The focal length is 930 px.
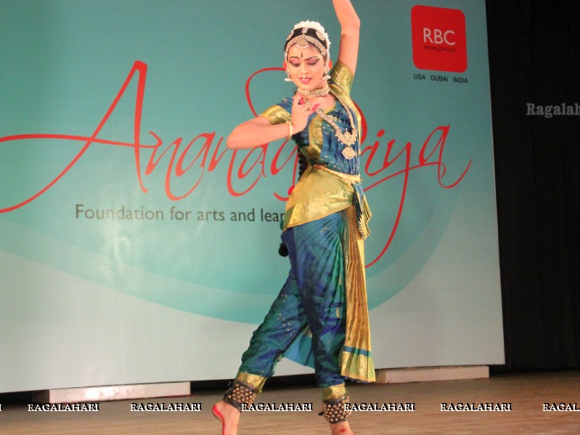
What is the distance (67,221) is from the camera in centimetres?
479

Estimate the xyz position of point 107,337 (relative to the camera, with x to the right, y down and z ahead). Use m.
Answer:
(-0.94, 0.62, 4.83)

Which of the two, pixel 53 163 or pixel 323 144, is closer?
pixel 323 144

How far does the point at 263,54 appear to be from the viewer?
211 inches

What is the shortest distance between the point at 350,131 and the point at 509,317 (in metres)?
3.61

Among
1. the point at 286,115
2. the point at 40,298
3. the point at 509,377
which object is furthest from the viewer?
the point at 509,377

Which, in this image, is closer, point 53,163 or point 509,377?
point 53,163

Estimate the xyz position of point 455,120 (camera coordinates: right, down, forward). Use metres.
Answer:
(1.06, -0.62, 5.90)

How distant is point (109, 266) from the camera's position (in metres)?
4.87

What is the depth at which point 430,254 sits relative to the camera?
18.8 ft

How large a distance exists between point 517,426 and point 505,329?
9.56 ft

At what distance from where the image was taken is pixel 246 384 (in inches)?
121

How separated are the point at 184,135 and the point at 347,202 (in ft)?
7.41

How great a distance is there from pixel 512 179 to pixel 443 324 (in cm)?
125

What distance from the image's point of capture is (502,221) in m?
6.30

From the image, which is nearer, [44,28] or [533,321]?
[44,28]

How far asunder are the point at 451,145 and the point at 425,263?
0.79 meters

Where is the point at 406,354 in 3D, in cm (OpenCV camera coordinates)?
(70, 82, 558)

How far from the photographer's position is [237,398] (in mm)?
3082

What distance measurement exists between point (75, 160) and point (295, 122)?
2264 millimetres

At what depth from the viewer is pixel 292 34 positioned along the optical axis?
3110 mm

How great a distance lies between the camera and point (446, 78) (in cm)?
589

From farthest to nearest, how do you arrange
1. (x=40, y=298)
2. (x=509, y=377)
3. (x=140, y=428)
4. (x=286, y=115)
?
(x=509, y=377) → (x=40, y=298) → (x=140, y=428) → (x=286, y=115)
